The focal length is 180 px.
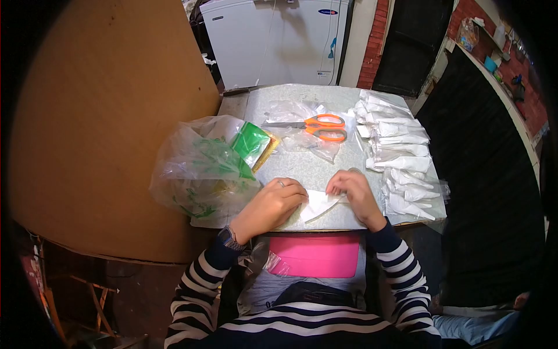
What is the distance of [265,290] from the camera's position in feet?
1.302

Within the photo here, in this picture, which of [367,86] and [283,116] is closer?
[283,116]

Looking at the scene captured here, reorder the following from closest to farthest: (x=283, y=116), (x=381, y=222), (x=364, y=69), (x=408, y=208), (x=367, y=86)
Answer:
(x=381, y=222) < (x=408, y=208) < (x=283, y=116) < (x=364, y=69) < (x=367, y=86)

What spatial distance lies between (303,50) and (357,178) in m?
1.093

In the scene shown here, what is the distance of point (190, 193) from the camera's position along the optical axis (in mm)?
283

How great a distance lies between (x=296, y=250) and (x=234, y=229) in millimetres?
201

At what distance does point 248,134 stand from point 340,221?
0.275m

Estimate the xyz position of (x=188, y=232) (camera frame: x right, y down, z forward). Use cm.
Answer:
(-20.0, 12.6, 34.6)

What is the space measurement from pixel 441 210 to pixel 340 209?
0.287 metres

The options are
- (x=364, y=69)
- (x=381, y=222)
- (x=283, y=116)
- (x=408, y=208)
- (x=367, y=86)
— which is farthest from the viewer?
(x=367, y=86)

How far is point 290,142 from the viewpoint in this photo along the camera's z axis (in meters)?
0.415

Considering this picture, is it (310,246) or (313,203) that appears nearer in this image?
(313,203)

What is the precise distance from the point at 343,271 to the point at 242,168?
37.2 cm

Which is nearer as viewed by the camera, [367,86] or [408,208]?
[408,208]

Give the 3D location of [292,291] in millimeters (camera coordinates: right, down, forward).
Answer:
(34, 294, 388)

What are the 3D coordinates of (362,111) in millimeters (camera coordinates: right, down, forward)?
(212, -166, 401)

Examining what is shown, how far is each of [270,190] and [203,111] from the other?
0.967 feet

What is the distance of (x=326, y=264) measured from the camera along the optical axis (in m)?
0.412

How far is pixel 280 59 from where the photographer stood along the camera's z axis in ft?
3.582

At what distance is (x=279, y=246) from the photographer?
43.4 cm

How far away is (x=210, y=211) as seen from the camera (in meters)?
0.327

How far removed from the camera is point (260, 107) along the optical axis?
18.82 inches

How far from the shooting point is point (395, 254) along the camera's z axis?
10.12 inches
